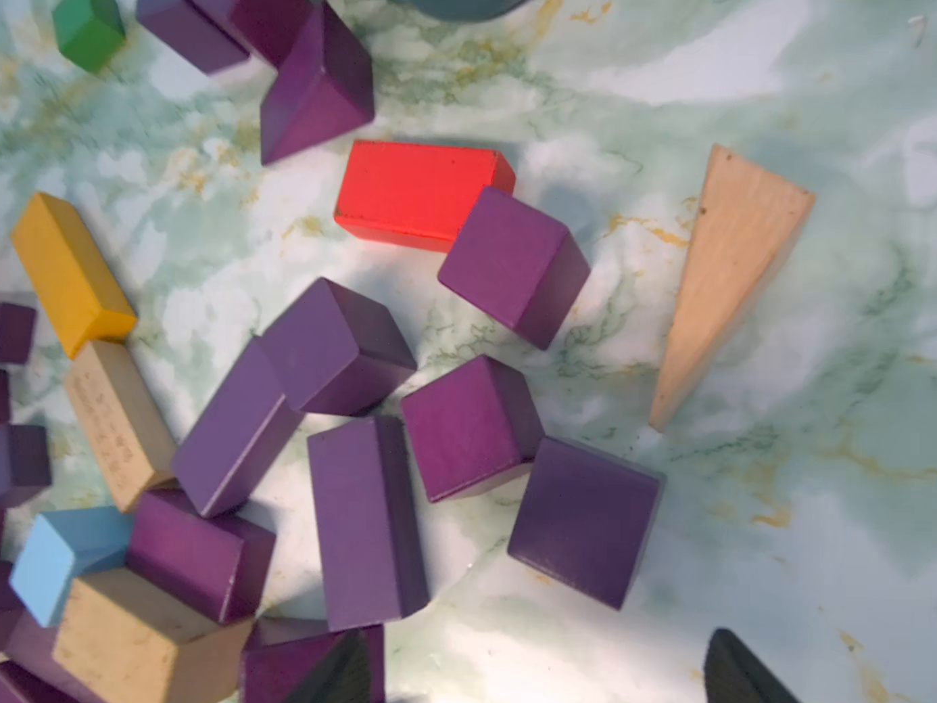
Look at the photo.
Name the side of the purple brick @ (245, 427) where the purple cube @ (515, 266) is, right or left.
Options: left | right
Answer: right
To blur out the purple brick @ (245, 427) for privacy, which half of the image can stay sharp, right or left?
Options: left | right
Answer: right
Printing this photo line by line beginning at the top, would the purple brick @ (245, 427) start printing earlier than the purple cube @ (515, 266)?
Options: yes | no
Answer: no
